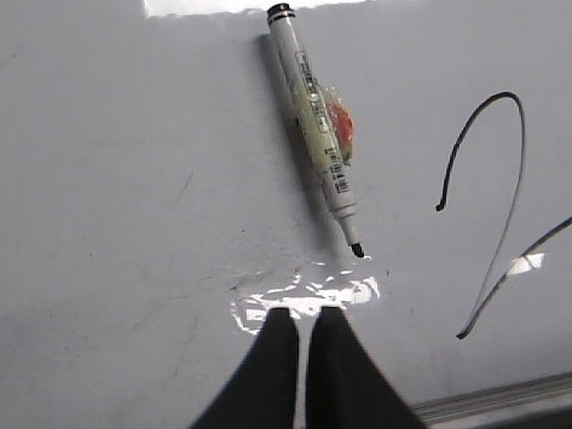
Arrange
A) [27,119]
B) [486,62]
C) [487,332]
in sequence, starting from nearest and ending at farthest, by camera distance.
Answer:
[27,119] < [487,332] < [486,62]

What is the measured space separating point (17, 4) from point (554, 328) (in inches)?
13.05

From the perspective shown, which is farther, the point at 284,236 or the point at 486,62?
the point at 486,62

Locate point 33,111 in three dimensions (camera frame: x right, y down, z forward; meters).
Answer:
(-0.120, -0.049, 0.287)

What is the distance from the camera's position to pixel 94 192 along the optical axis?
28.9 cm

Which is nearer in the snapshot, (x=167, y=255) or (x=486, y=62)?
(x=167, y=255)

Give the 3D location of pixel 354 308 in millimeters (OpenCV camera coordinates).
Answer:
(36, 49, 312)

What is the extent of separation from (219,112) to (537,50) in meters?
0.208

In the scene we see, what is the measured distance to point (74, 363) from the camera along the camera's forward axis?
0.903 ft

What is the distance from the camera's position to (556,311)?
0.342m

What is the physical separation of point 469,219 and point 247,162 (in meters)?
0.131

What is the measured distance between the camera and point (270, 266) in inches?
12.01

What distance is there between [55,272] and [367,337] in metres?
0.155

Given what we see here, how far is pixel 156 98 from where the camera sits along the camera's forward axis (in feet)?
0.993

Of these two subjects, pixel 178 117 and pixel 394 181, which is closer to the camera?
pixel 178 117

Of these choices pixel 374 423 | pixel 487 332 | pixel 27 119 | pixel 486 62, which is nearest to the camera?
pixel 374 423

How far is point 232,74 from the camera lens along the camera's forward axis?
0.315 m

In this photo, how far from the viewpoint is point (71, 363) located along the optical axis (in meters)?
0.275

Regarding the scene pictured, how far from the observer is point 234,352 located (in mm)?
294

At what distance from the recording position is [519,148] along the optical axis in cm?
35.3

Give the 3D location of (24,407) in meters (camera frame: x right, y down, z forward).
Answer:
(-0.112, 0.083, 0.268)

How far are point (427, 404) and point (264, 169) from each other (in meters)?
0.148
